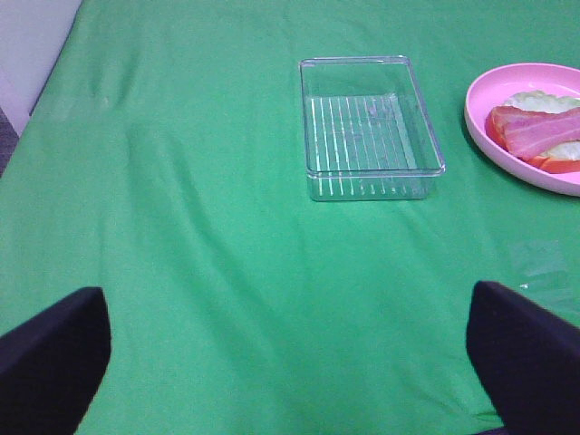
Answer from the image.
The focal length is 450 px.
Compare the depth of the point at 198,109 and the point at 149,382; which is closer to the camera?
the point at 149,382
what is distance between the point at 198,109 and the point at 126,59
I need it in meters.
approx. 0.154m
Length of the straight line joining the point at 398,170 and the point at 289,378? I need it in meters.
approx. 0.210m
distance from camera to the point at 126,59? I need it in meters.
approx. 0.624m
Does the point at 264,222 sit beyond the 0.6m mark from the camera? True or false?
false
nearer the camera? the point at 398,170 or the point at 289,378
the point at 289,378
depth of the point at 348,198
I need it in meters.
approx. 0.464m
